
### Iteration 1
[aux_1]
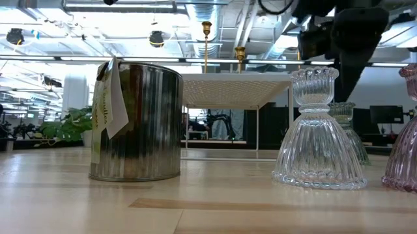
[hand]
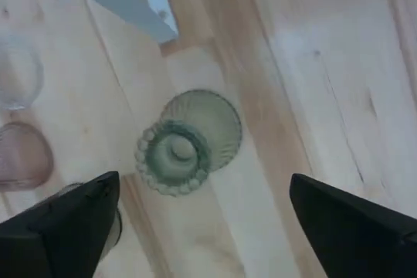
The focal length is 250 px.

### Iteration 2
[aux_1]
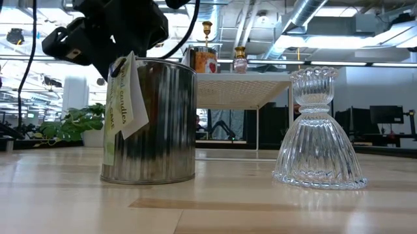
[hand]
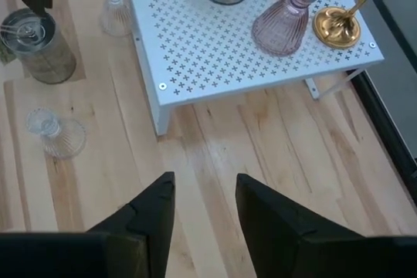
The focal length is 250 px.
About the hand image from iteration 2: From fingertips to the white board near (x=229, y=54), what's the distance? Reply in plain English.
25.2 cm away.
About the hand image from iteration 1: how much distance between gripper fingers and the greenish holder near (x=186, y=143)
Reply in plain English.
Estimated at 2.7 cm.
